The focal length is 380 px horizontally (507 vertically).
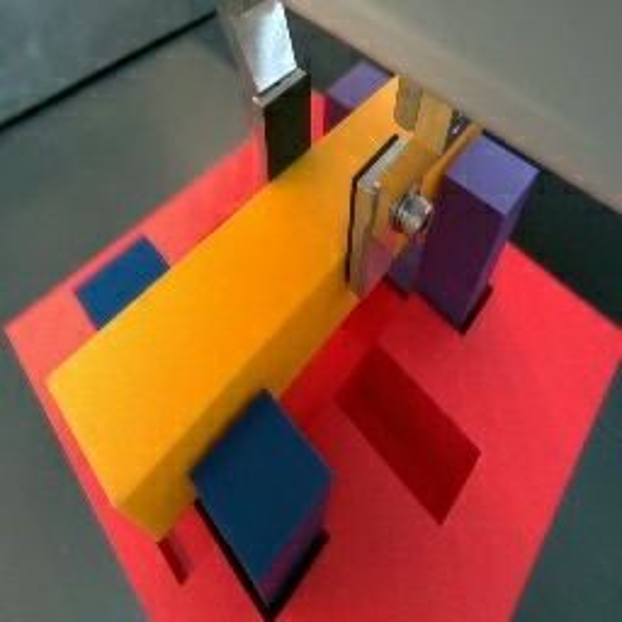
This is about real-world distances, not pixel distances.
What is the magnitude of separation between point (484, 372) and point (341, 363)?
0.233 feet

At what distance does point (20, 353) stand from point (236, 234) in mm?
133

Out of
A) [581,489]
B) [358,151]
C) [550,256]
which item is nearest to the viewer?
[358,151]

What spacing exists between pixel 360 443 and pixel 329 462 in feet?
0.052

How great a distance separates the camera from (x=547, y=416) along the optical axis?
0.581ft

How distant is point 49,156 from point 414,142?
34.0 centimetres

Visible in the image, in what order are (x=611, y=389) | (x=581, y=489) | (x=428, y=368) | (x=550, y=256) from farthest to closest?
(x=550, y=256) → (x=611, y=389) → (x=581, y=489) → (x=428, y=368)

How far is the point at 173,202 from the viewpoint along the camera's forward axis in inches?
9.12

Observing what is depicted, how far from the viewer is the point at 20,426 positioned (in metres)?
0.223

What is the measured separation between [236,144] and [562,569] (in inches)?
12.77

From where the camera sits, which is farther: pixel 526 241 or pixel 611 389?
pixel 526 241

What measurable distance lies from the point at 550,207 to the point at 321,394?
0.646ft

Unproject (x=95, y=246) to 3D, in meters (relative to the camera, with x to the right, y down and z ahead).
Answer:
(-0.157, -0.036, 0.284)

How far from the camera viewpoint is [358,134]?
0.154 m

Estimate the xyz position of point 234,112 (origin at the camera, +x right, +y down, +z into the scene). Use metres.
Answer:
(-0.066, -0.141, 0.360)

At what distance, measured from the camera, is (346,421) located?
174mm

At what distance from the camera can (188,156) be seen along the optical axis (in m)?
0.331

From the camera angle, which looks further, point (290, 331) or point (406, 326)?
point (406, 326)

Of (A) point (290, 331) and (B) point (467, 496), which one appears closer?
(A) point (290, 331)

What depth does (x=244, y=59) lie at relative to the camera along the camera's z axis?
0.124m

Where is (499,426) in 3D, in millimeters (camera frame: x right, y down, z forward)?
(91, 40, 175)

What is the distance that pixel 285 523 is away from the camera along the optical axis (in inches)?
3.98

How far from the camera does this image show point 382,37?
0.067 metres
